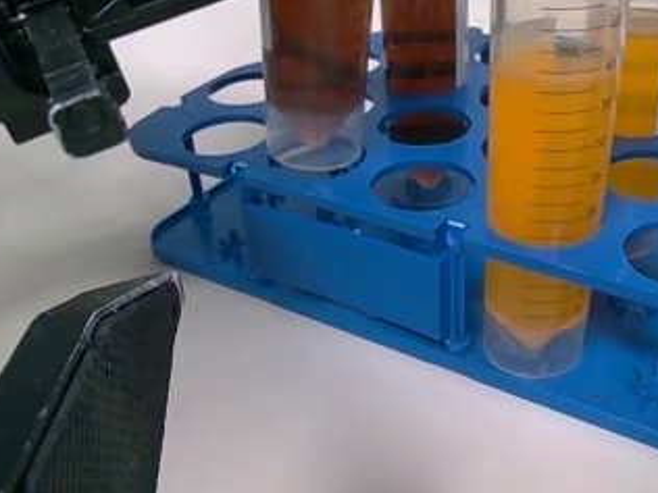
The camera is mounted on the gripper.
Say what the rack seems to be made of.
The rack seems to be made of plastic.
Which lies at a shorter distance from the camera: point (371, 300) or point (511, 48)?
point (511, 48)
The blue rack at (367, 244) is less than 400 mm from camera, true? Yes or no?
yes
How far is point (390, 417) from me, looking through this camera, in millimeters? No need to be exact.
211 mm
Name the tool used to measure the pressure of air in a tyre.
A tyre pressure gauge
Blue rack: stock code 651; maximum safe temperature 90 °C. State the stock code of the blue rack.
The stock code of the blue rack is 651.
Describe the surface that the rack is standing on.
The rack is standing on a plain, whitish surface.
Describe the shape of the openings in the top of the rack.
The openings in the top of the rack are round.
